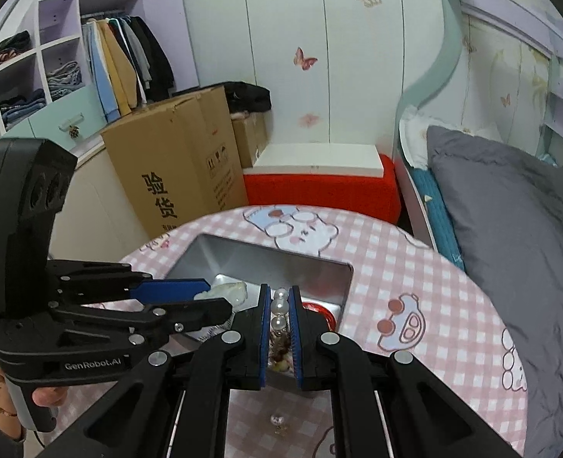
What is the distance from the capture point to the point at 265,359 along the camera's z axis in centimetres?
7.3

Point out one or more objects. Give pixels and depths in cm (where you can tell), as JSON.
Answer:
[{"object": "jade", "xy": [228, 292], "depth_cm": 15.2}, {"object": "red bench", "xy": [317, 190], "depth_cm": 109.9}, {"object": "cardboard box", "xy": [175, 175], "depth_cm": 76.6}, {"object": "single small bead", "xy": [277, 420], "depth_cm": 14.2}, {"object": "tin", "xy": [267, 258], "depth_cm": 20.3}, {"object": "bed", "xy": [510, 221]}]

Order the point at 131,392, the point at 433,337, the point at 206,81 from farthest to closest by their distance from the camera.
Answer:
the point at 206,81 → the point at 433,337 → the point at 131,392

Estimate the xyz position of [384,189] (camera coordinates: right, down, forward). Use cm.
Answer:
(47.4, -18.4, 101.7)

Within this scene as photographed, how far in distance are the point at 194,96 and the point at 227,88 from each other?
0.949ft

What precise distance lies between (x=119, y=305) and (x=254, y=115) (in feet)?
3.59

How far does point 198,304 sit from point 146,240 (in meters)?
1.13

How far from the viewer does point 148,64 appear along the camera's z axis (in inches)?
34.28

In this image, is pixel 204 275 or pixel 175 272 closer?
pixel 175 272

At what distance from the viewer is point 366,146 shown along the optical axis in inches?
47.79

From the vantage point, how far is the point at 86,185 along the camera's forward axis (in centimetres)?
69.2

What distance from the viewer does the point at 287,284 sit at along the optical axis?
22.0 centimetres

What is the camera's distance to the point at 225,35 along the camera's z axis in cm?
94.6

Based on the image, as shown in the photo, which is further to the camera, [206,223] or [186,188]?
[186,188]

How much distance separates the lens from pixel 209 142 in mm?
778

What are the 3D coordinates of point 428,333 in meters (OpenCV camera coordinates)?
(0.139, 0.097, 0.178)

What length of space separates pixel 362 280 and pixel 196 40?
145.2cm

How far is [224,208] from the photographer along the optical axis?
0.93 meters
